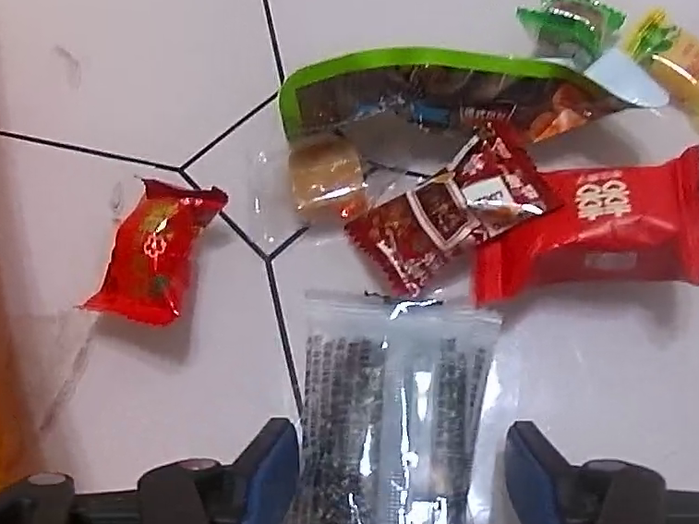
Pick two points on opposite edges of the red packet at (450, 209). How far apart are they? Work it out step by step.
Actual span ≈ 5.1 cm
Edges: (371, 260), (529, 159)
Span in the image = √((529 - 371)² + (260 - 159)²) = 188 px
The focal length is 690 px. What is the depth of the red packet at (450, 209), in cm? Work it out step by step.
Depth = focal length × actual span / span in the image = 690 × 5.1 / 188 = 18.7 cm
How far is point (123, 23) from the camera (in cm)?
24.0
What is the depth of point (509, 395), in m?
0.18
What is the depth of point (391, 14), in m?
0.24
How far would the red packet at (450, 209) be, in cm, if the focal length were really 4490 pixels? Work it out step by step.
Depth = focal length × actual span / span in the image = 4490 × 5.1 / 188 = 121.8 cm
